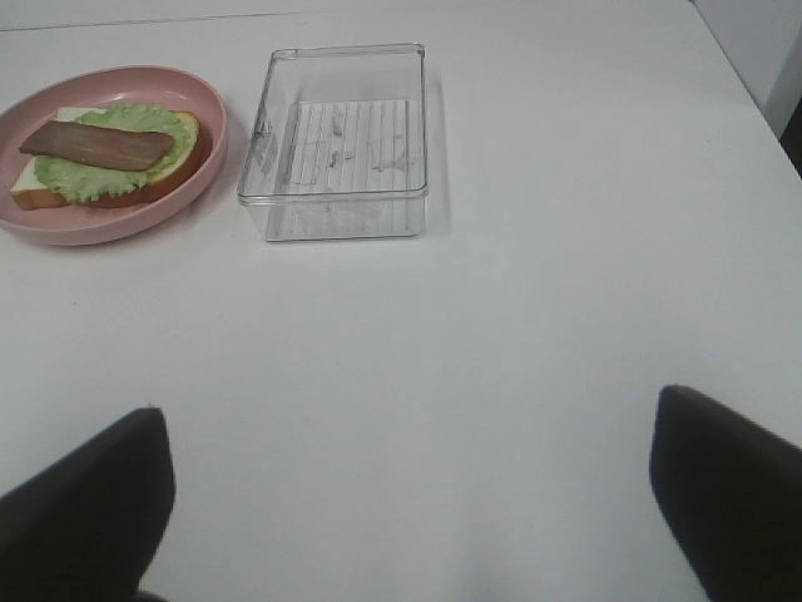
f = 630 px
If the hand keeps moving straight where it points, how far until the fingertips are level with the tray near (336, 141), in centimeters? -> about 43.9 cm
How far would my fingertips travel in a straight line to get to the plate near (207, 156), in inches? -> about 17.4 in
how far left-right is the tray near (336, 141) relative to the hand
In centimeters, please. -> left 4.6 cm
